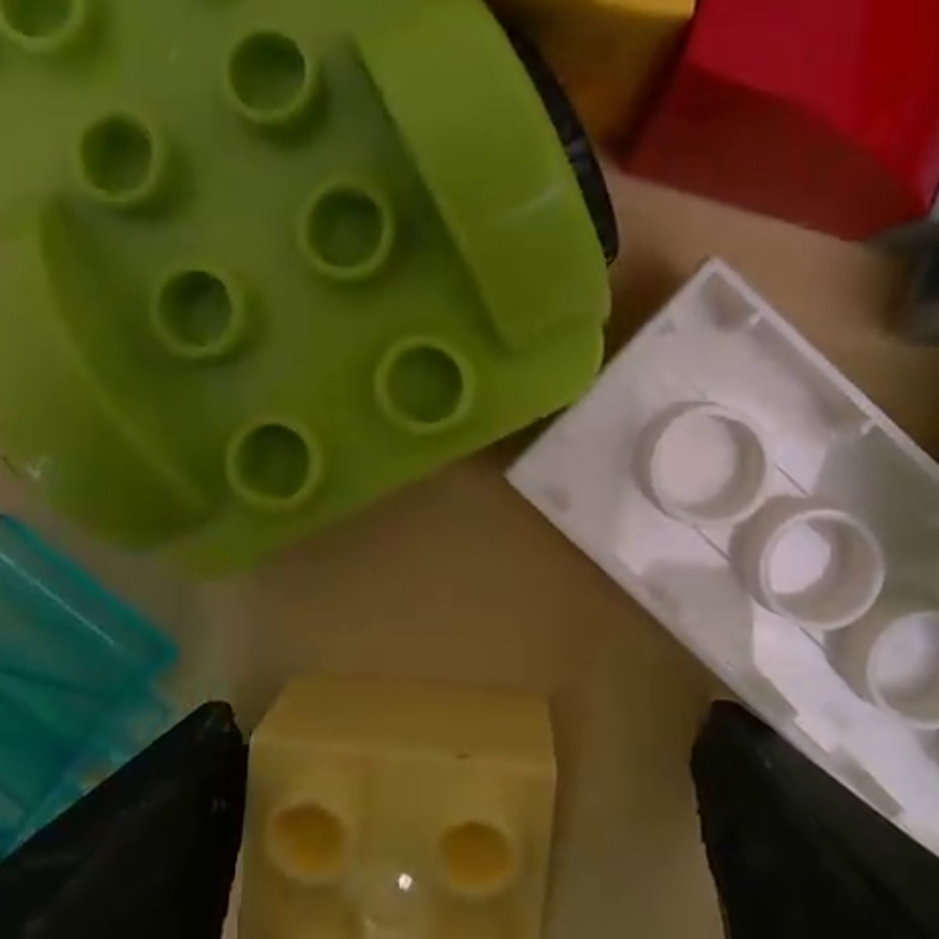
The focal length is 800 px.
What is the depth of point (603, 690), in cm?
10.0
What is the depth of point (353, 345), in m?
0.075
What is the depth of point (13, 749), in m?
0.091
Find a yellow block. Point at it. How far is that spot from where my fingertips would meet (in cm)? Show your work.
Where the fingertips would meet: pixel (465, 747), depth ≈ 9.5 cm
Yellow block: pixel (396, 798), depth ≈ 8.2 cm
Forward = object depth - fingertip depth = 8.2 - 9.5 = -1.3 cm
Right of the fingertips ≈ -0.7 cm
Down from the fingertips ≈ 0.1 cm
Straight-line distance = √(forward² + right² + down²) = √((-1.3)² + (-0.7)² + 0.1²) = 1.5 cm
